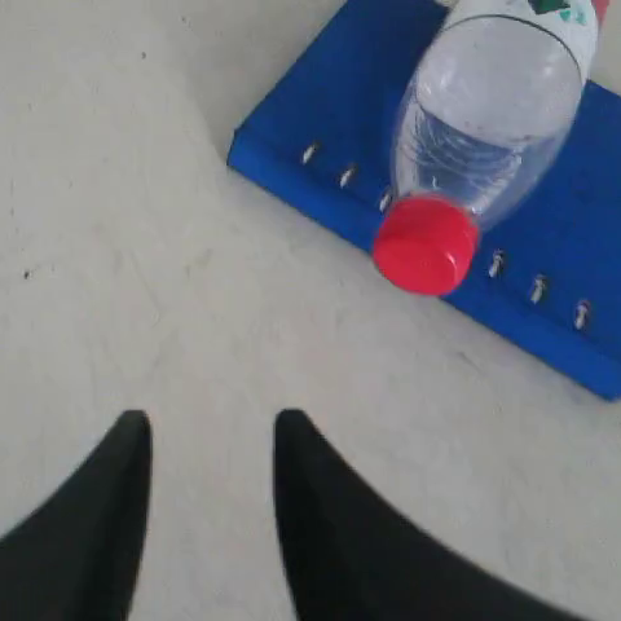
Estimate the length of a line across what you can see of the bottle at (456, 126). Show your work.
Actual size ≈ 6.5 cm
Edges: (400, 107), (552, 161)
Apparent size = √((552 - 400)² + (161 - 107)²) = 161 px
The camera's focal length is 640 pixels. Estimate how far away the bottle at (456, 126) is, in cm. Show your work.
Depth = focal length · actual size / apparent size = 640 · 6.5 / 161 = 25.8 cm
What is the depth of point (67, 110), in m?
0.298
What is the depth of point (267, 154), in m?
0.277
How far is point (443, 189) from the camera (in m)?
0.248
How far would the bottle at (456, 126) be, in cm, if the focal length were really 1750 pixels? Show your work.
Depth = focal length · actual size / apparent size = 1750 · 6.5 / 161 = 70.7 cm
